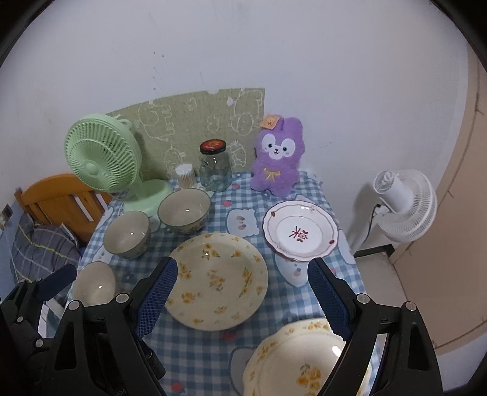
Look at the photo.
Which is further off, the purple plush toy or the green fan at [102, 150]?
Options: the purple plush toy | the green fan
the purple plush toy
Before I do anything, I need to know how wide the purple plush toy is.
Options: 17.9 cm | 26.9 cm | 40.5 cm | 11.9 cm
11.9 cm
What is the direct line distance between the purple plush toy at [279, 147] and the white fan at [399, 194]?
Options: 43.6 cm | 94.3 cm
43.6 cm
